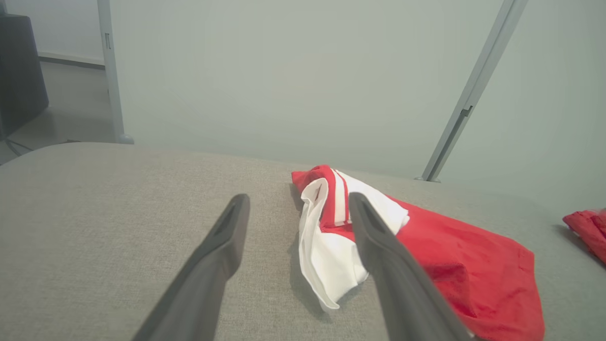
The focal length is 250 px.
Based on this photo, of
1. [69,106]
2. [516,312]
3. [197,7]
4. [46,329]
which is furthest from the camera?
[69,106]

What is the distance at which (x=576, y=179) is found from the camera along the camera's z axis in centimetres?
92.7

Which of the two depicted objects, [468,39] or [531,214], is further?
[468,39]

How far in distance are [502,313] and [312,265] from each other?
0.195m

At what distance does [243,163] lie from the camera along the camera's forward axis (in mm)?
431

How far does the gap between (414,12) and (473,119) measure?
1.244ft

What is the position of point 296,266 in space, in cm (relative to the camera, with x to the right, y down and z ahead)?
(-0.6, 9.5, 24.4)

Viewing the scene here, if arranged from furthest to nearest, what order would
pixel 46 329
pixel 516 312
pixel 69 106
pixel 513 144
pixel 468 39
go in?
pixel 69 106 → pixel 513 144 → pixel 468 39 → pixel 516 312 → pixel 46 329

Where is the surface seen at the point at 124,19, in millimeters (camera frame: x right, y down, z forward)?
(-420, -357, 582)

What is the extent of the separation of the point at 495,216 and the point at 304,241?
0.397 meters

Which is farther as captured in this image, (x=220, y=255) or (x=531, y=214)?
(x=531, y=214)

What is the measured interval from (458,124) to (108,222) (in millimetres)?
896

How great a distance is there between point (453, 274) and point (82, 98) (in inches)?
85.23

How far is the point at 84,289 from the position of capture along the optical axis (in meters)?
0.185

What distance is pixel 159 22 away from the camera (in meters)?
0.593

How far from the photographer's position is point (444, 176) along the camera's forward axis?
2.860 feet

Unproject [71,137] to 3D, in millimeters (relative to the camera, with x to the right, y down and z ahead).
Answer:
(-1096, -156, 1149)

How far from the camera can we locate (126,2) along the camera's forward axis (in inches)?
22.32

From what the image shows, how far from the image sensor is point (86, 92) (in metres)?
1.696

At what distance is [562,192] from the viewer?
954 mm

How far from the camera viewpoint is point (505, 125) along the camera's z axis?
794 millimetres

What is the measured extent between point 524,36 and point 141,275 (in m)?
0.993

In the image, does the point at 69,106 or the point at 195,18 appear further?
the point at 69,106
